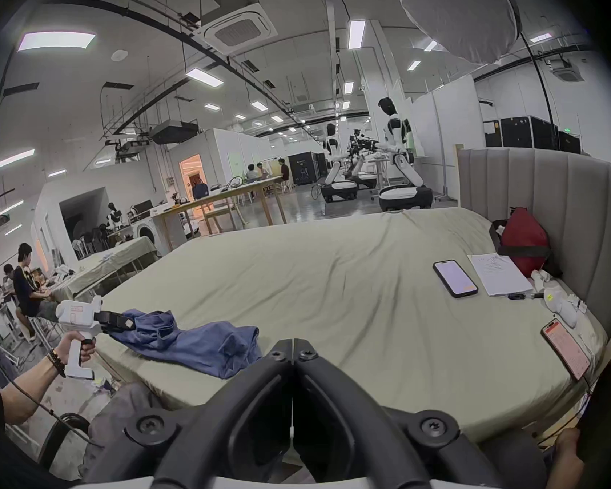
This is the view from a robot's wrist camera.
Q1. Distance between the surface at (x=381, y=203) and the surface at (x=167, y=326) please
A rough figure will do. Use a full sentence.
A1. The distance from the surface at (x=381, y=203) to the surface at (x=167, y=326) is 2676 millimetres.

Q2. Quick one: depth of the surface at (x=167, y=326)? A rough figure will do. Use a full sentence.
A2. Judging by eye, the surface at (x=167, y=326) is 400 millimetres from the camera.

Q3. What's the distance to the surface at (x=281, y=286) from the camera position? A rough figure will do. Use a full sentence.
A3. Measured from the camera, the surface at (x=281, y=286) is 619 millimetres away.

